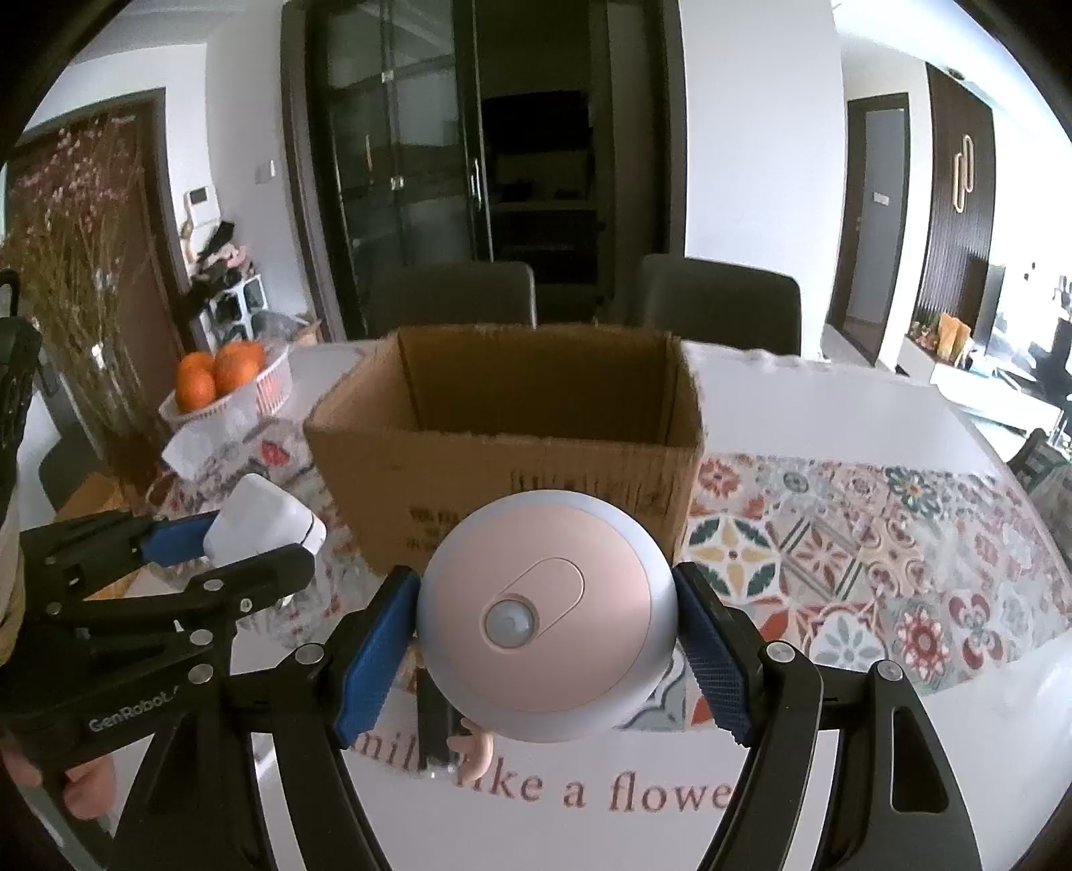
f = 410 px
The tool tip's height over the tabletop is 15.5 centimetres.
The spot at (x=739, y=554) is 0.0 centimetres above the tabletop.
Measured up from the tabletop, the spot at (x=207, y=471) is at 6.6 centimetres.
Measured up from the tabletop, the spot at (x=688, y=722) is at 0.0 centimetres.
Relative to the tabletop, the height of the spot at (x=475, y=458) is 13.8 centimetres.
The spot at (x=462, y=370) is 11.3 centimetres above the tabletop.
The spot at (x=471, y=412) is 7.0 centimetres above the tabletop.
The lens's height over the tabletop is 26.5 centimetres.
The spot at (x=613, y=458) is 14.5 centimetres above the tabletop.
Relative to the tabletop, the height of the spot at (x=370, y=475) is 11.8 centimetres.
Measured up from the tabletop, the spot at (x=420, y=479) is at 12.0 centimetres.
